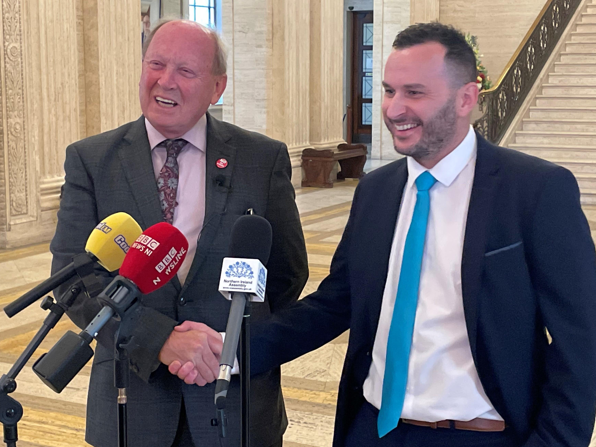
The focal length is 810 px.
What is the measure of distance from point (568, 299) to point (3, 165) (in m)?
7.51

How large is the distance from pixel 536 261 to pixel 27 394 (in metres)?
3.45

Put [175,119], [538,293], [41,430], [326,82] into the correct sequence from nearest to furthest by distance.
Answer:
1. [538,293]
2. [175,119]
3. [41,430]
4. [326,82]

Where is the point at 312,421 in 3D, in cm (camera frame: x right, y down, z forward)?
(7, 101, 411)

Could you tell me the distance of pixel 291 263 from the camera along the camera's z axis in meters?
2.36

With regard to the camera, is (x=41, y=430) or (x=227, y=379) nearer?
(x=227, y=379)

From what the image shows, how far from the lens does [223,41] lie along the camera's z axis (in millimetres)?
2368

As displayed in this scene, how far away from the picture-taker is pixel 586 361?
183cm

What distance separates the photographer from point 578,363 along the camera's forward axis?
182cm

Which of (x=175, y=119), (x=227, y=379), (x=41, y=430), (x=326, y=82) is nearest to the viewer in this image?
(x=227, y=379)

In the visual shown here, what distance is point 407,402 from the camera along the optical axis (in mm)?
1929

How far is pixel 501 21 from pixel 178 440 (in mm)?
17046

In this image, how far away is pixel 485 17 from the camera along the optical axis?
17916 mm

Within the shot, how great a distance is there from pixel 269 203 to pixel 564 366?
3.12 ft

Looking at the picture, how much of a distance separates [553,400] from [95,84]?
8.17m

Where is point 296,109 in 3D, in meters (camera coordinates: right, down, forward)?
(-0.02, -1.88, 13.33)

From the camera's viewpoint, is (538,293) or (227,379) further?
(538,293)

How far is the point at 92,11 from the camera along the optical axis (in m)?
9.12

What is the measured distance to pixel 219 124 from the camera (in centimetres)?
241

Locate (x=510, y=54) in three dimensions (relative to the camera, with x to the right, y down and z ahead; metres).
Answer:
(4.69, -3.74, 17.73)

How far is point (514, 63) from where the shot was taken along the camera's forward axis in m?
14.3

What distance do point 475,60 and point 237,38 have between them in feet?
36.6
